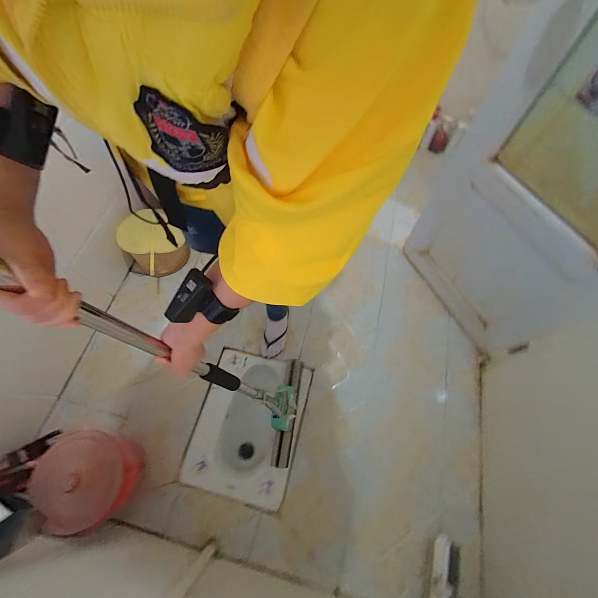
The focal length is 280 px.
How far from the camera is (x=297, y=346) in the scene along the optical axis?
1.182 m

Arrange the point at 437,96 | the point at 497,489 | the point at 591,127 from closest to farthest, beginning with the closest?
the point at 437,96
the point at 591,127
the point at 497,489

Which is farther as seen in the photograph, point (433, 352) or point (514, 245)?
point (433, 352)

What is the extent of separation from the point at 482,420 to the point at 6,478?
1559 millimetres

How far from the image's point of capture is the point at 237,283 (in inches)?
13.45

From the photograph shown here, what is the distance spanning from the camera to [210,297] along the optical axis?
0.378 meters

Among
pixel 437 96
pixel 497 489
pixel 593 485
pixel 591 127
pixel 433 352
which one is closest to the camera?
pixel 437 96

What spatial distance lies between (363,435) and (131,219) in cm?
122.2

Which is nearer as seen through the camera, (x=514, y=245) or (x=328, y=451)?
(x=514, y=245)

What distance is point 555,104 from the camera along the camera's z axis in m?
0.623

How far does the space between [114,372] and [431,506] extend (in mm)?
1258

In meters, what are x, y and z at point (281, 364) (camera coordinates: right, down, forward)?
(-0.072, 0.270, 1.157)

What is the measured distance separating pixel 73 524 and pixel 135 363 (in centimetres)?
51.9

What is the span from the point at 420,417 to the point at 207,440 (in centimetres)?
80.7

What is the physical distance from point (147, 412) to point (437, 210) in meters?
1.326

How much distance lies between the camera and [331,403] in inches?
43.51

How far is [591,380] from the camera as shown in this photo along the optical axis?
0.747m

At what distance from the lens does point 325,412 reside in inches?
43.10

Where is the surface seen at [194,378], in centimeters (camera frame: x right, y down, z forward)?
(-41.6, 31.7, 111.5)

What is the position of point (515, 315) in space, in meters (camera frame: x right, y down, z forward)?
(0.724, 0.056, 0.942)

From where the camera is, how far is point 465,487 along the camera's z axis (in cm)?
93.6

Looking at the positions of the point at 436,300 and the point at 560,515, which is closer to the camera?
the point at 560,515

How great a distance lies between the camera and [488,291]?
98.0 centimetres
